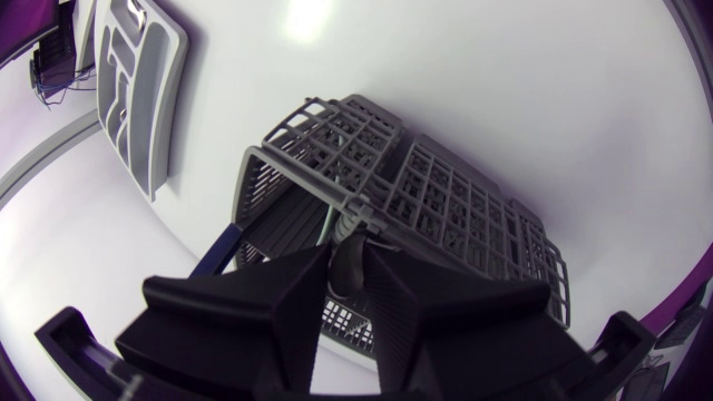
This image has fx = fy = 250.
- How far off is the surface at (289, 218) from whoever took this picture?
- Approximately 16.7 centimetres.
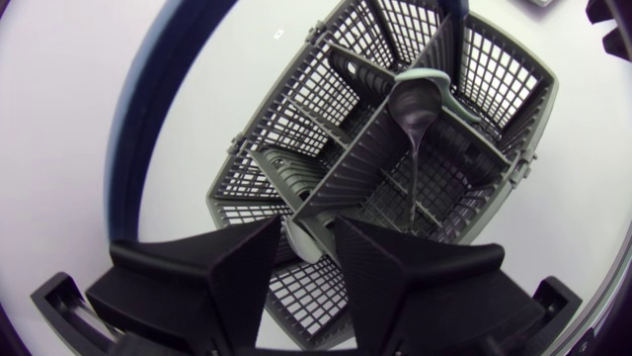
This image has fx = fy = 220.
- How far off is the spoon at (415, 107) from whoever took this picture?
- Approximately 9.8 centimetres.
